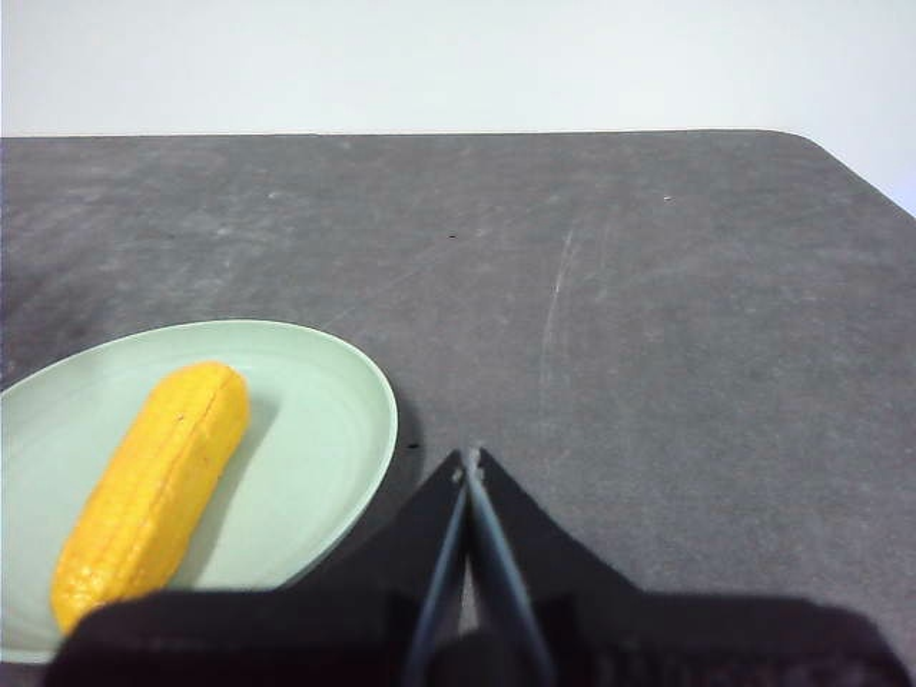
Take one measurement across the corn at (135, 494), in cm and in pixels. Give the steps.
Physical size ~ 3.9 cm
Endpoints: (101, 477), (195, 524)
Size in the image = sqrt((195 - 101)**2 + (524 - 477)**2) = 105 px
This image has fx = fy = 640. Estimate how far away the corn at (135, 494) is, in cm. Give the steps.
Distance = focal length * physical size / size in the image = 640 * 3.9 / 105 = 23.8 cm
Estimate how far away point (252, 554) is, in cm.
25.7
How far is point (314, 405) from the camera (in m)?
0.330
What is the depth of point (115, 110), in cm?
75.7
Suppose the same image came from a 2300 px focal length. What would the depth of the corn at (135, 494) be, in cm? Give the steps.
Distance = focal length * physical size / size in the image = 2300 * 3.9 / 105 = 85.4 cm
